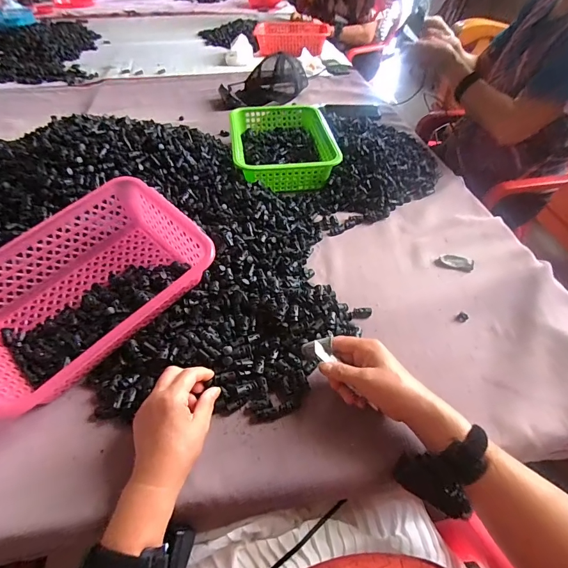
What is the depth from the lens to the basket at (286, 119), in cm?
85.9
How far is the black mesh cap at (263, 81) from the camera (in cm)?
114.9
